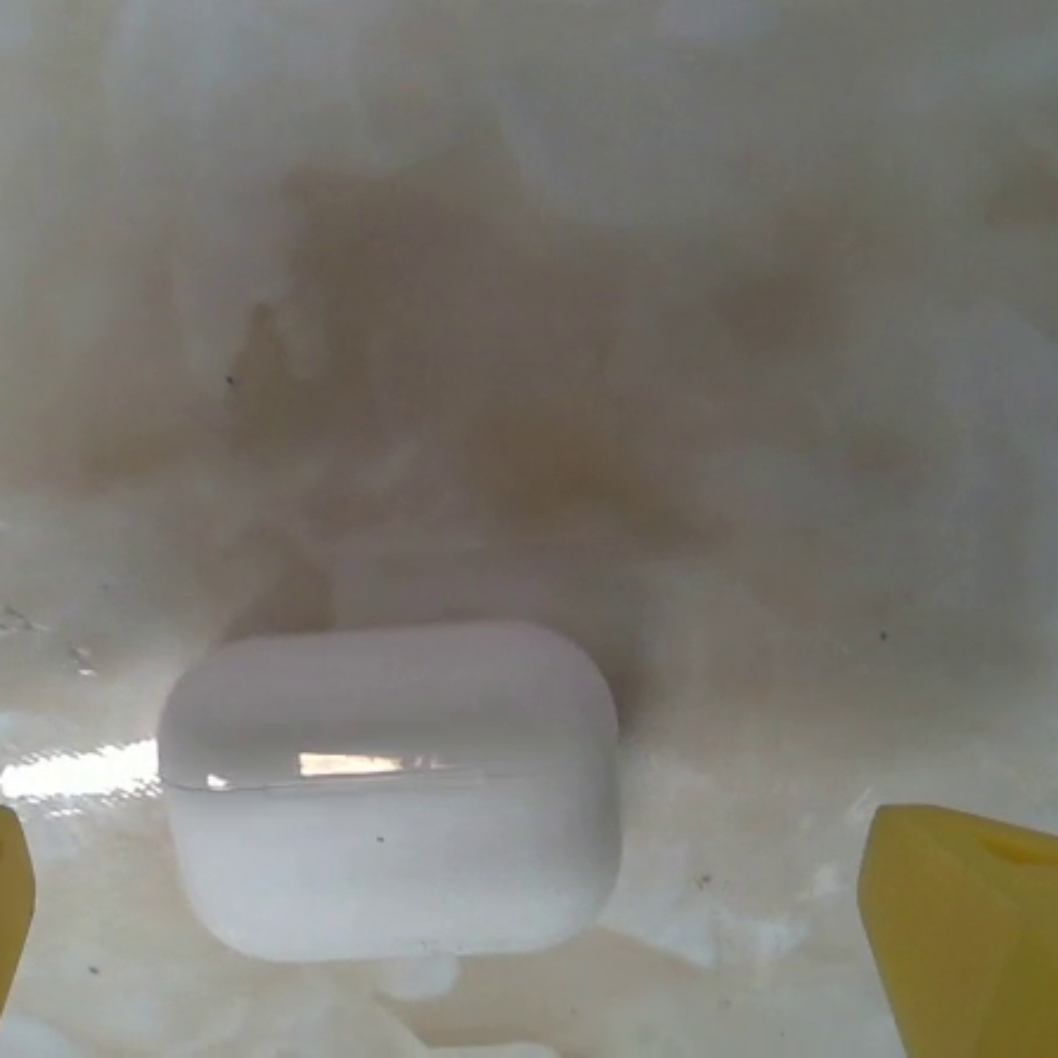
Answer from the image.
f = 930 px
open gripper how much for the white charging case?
Approx. 5.5 centimeters
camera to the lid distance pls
Approx. 11.3 centimeters
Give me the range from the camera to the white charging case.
Approx. 11.2 centimeters
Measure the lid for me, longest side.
Approx. 5.7 centimeters
